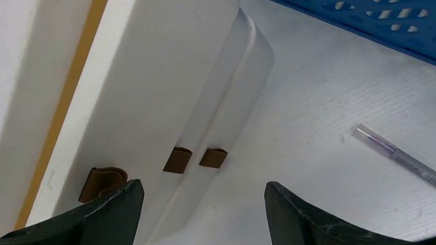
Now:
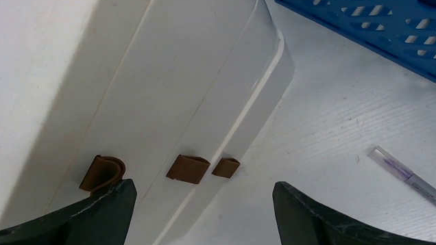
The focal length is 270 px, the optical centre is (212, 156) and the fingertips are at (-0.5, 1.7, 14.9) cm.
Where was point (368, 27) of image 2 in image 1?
[342, 8]
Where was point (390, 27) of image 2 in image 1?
[362, 4]
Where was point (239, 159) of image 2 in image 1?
[227, 149]
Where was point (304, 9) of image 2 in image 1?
out of view
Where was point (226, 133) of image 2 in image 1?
[209, 123]
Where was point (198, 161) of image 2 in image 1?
[182, 151]
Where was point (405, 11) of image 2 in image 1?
out of view
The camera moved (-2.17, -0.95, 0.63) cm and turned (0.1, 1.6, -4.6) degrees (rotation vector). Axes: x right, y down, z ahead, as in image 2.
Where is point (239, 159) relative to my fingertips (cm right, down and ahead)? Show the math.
In image 1: (227, 149)
Lens distortion: small
With the camera's turn undone = (227, 149) rotated by (-0.1, -1.6, 4.6) degrees = (220, 150)
Shift in x = 220 − 239 = -19 px
Pixels from centre = 220 − 212 = 8 px
Depth = (focal length × move right − pixels from centre × move ahead) / shift = (270 × (-2.17) − 8 × 0.63) / (-19) = (-585.9 − 5.04) / (-19) = -590.94 / (-19) = 31.1 cm
Right of the camera = (x − centre x) × depth / focal length = (239 − 212) × 31.1 / 270 = 3.1 cm
Down from the camera = (y − centre y) × depth / focal length = (159 − 156) × 31.1 / 270 = 0.3 cm
Offset = (right, down, depth) − fingertips = (3.1, 0.3, 31.1) − (-0.5, 1.7, 14.9) = (3.6, -1.4, 16.2) cm
Between the fingers? no
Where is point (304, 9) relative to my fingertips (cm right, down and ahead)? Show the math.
In image 1: out of view, so can't triangulate
Depth by eye ≈ 28.1 cm
Right of the camera ≈ 9.8 cm
Down from the camera ≈ -15.5 cm
Offset = (right, down, depth) − fingertips = (9.8, -15.5, 28.1) − (-0.5, 1.7, 14.9) = (10.3, -17.2, 13.2) cm
Between the fingers? no
